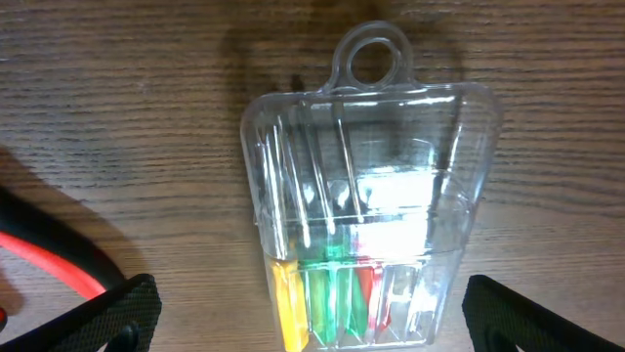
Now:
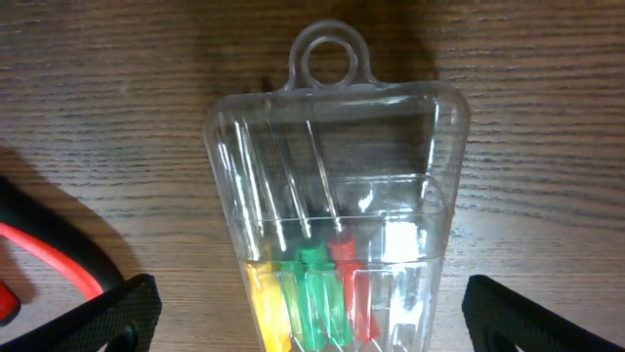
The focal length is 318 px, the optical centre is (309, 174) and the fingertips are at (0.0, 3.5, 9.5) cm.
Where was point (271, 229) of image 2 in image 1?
[298, 228]
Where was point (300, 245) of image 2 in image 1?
[324, 243]
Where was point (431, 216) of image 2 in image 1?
[451, 211]
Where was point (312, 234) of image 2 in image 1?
[336, 232]
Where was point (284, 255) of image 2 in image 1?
[308, 253]
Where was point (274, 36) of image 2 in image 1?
[309, 33]
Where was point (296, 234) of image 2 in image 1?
[321, 232]
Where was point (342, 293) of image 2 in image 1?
[362, 287]
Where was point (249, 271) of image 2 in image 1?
[276, 269]
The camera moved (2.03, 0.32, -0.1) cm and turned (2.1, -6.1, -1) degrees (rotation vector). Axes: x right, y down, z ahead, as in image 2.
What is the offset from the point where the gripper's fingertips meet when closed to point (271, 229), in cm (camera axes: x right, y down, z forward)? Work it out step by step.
Same point in image 1: (298, 228)
Lens distortion: small
Corrected for the turn = (298, 228) rotated by (-2.1, 6.1, 1) degrees = (331, 240)
Parallax in x = 331 - 271 = 60 px
Pixels from centre = 331 - 309 = 22 px
Depth = (focal length * move right - pixels from centre * move ahead) / parallax = (318 * 2.03 - 22 * (-0.1)) / 60 = (645.54 - (-2.2)) / 60 = 647.74 / 60 = 10.8 cm
Right of the camera = (x - centre x) * depth / focal length = (271 - 309) * 10.8 / 318 = -1.3 cm
Down from the camera = (y - centre y) * depth / focal length = (229 - 174) * 10.8 / 318 = 1.9 cm
Offset = (right, down, depth) - fingertips = (-1.3, 1.9, 10.8) - (0.0, 3.5, 9.5) = (-1.3, -1.6, 1.3) cm
Would closing now pinch that exact spot? no
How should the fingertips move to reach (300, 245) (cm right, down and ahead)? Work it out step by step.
Same point in image 1: (324, 243)
Lens distortion: small
Corrected for the turn = (324, 243) rotated by (-2.1, 6.1, 1) degrees = (357, 257)
Parallax in x = 357 - 300 = 57 px
Pixels from centre = 357 - 309 = 48 px
Depth = (focal length * move right - pixels from centre * move ahead) / parallax = (318 * 2.03 - 48 * (-0.1)) / 57 = (645.54 - (-4.8)) / 57 = 650.34 / 57 = 11.4 cm
Right of the camera = (x - centre x) * depth / focal length = (300 - 309) * 11.4 / 318 = -0.3 cm
Down from the camera = (y - centre y) * depth / focal length = (245 - 174) * 11.4 / 318 = 2.5 cm
Offset = (right, down, depth) - fingertips = (-0.3, 2.5, 11.4) - (0.0, 3.5, 9.5) = (-0.3, -1.0, 1.9) cm
Would closing now pinch that exact spot? no
